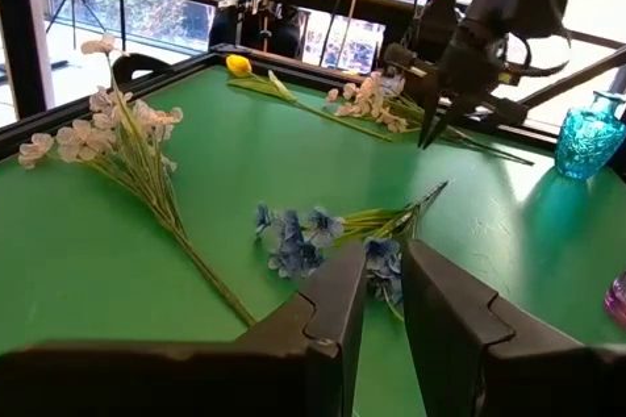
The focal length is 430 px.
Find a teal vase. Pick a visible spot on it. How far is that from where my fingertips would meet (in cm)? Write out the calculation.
Where the fingertips would meet: pixel (383, 258), depth ~ 11.0 cm
Teal vase: pixel (591, 134), depth ~ 63.3 cm
Ahead = object depth - fingertip depth = 63.3 - 11.0 = 52.3 cm
Right of the fingertips ~ 35.9 cm
Down from the fingertips ~ -9.3 cm
Straight-line distance = sqrt(ahead**2 + right**2 + down**2) = sqrt(52.3**2 + 35.9**2 + (-9.3)**2) = 64.1 cm
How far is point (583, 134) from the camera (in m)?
0.639
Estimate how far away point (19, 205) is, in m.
0.357
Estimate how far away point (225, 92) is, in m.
0.686
